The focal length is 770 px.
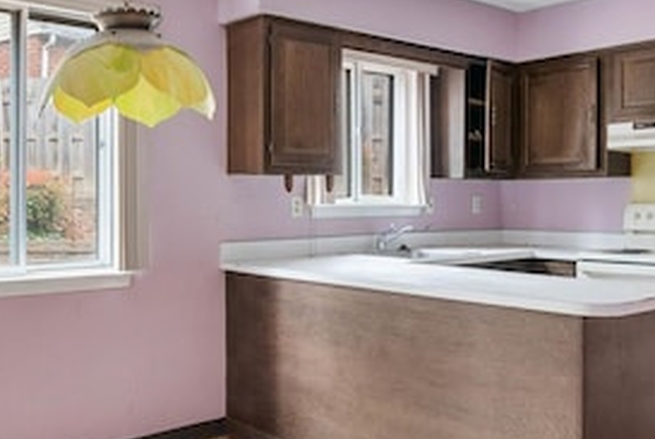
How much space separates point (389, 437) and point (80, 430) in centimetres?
138

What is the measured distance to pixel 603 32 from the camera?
477 centimetres

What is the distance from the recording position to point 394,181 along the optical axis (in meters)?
4.99

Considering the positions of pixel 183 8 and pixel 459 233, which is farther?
pixel 459 233

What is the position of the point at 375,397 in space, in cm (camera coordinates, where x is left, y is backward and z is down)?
(-19, -318, 72)

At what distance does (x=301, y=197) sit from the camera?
13.9 ft

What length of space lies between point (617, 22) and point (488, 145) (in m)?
1.03

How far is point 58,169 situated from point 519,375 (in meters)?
2.15

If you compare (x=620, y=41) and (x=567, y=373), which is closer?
(x=567, y=373)

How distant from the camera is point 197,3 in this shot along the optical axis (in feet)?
12.4

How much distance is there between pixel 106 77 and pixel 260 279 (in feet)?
6.26

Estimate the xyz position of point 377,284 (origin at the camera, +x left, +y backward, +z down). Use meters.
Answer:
(-0.19, -3.14, 0.26)

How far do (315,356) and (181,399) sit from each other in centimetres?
79

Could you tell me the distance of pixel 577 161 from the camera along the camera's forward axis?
16.1 feet

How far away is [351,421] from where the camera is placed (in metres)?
3.28

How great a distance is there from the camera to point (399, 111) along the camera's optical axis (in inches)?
196

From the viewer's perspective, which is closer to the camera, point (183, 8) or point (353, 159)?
point (183, 8)

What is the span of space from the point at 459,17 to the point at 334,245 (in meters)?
1.60

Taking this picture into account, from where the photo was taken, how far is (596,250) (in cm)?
491

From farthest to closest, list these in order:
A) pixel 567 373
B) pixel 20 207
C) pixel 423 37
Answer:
pixel 423 37, pixel 20 207, pixel 567 373

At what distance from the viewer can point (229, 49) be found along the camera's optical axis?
12.8 ft

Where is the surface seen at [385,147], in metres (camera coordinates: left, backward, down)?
(-0.35, -4.92, -0.46)

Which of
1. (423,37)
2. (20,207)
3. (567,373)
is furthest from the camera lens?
(423,37)
